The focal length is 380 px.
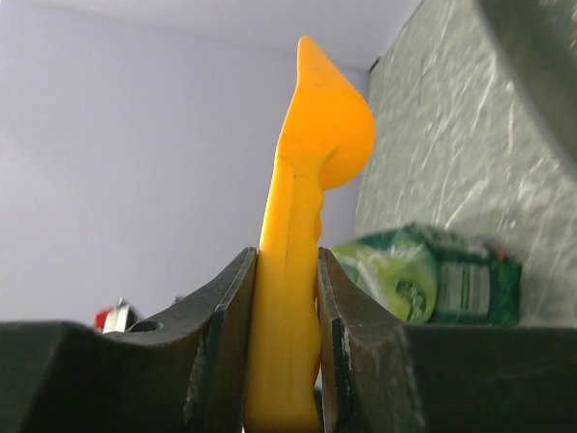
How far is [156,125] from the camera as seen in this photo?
88.4 cm

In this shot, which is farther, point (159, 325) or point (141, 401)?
point (159, 325)

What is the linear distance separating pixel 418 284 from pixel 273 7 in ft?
2.366

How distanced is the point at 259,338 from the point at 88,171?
0.859 meters

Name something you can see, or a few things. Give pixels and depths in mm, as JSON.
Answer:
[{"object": "orange scoop", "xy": [318, 135], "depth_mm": 174}]

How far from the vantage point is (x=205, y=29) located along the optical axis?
0.909m

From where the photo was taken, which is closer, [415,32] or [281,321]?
[281,321]

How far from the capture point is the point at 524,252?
351mm

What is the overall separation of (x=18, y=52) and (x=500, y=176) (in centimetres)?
100.4

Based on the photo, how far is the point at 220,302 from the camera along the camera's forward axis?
0.091 meters

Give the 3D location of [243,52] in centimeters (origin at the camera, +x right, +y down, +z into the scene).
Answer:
(-11.3, -41.4, 94.7)

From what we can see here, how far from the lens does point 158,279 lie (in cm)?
83.5

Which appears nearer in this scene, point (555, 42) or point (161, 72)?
point (555, 42)

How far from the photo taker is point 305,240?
13.8cm

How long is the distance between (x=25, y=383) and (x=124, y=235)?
0.872 meters

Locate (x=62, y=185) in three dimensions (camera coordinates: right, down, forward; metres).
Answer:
(-0.490, -0.068, 0.830)

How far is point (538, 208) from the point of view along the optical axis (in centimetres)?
34.3

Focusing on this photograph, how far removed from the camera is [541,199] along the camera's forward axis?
0.340 meters
